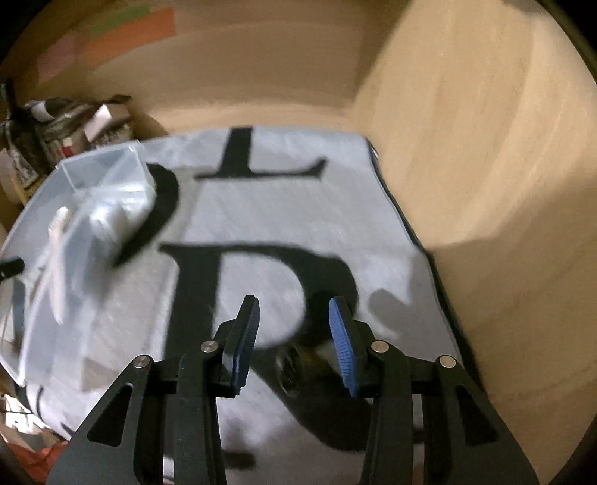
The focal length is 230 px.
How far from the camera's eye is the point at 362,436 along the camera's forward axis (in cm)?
11.0

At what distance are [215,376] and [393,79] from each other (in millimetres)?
326

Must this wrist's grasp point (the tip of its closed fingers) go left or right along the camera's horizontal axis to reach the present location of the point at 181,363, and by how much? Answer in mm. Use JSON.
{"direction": "left", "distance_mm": 39}

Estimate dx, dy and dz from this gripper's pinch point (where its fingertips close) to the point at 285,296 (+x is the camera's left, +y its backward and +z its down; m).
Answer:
(0.007, -0.049, 0.001)

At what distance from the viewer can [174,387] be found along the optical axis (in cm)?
6.4

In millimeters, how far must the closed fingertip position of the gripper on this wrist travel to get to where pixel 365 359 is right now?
63

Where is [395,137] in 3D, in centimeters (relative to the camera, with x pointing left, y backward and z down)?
(-12.3, -23.5, -13.4)

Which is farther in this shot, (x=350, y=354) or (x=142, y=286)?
(x=142, y=286)

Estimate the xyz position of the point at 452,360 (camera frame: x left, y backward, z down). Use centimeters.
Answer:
(-5.8, -6.1, 4.1)

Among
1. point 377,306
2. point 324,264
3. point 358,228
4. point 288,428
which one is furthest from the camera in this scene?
point 358,228

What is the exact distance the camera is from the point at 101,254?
0.163 metres

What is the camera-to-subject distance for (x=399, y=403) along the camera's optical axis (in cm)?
4.9

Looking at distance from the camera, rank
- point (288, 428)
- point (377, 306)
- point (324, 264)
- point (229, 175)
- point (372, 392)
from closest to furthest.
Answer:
1. point (372, 392)
2. point (288, 428)
3. point (377, 306)
4. point (324, 264)
5. point (229, 175)

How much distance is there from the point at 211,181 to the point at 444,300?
282 millimetres

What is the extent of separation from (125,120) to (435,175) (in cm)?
50.2

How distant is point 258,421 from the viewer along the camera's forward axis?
4.63 inches

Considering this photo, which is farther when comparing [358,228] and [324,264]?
[358,228]

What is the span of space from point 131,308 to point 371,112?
1.263 feet

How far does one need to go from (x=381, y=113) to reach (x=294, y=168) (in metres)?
0.146

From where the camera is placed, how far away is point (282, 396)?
0.129m

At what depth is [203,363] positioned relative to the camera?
2.60 inches

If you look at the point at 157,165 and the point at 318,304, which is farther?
the point at 157,165

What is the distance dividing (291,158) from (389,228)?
0.165 m

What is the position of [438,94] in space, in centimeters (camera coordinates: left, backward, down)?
(-13.2, -14.3, -13.9)

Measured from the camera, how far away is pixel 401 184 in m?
0.239

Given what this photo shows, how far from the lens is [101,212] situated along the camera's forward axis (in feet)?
0.555

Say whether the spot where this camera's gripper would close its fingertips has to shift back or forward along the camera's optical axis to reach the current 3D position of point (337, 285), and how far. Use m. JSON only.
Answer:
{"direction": "forward", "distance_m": 0.055}
